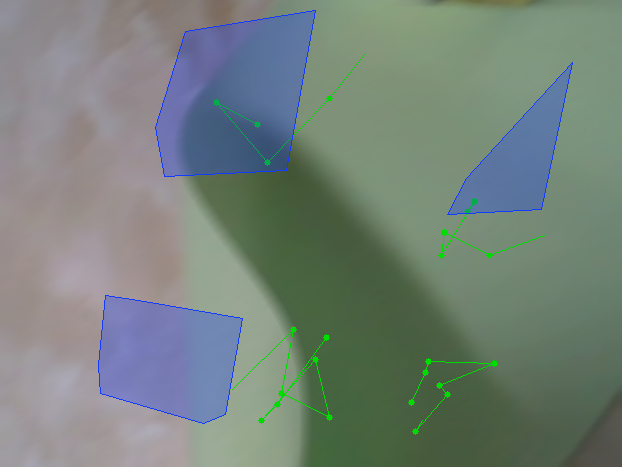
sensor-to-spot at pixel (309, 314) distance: 12cm.
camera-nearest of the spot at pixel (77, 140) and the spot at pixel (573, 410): The spot at pixel (573, 410).
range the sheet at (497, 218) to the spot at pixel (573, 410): 3cm.
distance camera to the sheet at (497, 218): 10cm.
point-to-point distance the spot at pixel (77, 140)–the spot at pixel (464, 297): 11cm.
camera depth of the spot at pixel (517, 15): 11cm.
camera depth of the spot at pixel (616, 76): 10cm.
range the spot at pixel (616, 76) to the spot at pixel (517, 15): 2cm.
